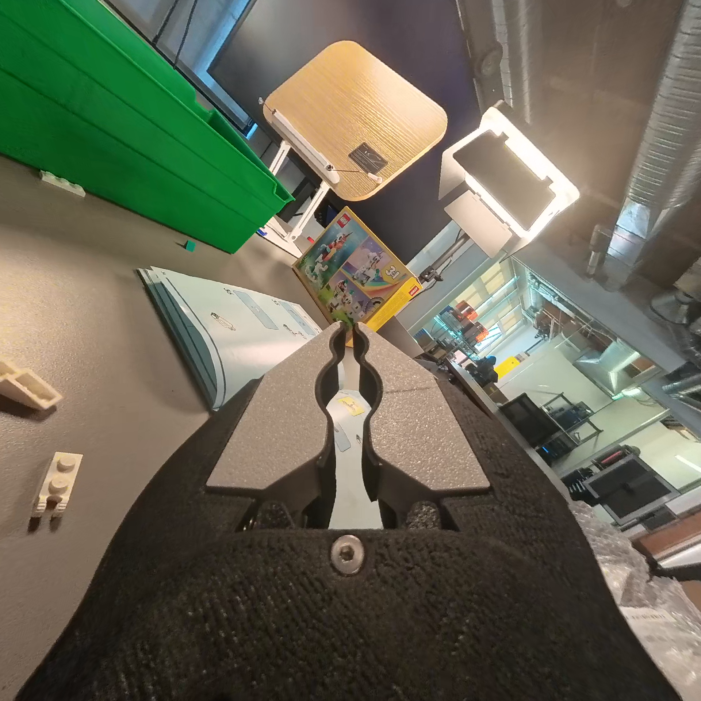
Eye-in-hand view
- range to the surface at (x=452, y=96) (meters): 1.6
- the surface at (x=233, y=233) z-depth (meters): 0.3
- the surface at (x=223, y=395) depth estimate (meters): 0.2
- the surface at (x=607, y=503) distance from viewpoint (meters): 1.5
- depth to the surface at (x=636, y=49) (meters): 2.1
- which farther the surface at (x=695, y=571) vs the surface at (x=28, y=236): surface at (x=695, y=571)
